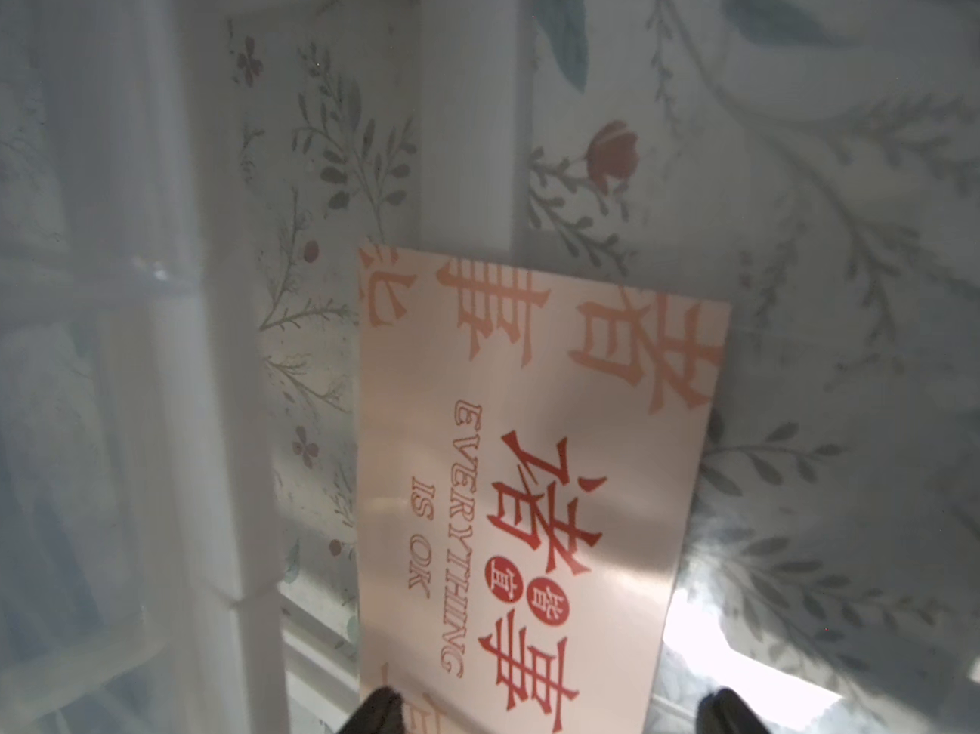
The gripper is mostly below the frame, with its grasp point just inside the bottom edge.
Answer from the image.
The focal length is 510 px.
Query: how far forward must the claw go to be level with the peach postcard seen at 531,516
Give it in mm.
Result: 44 mm.
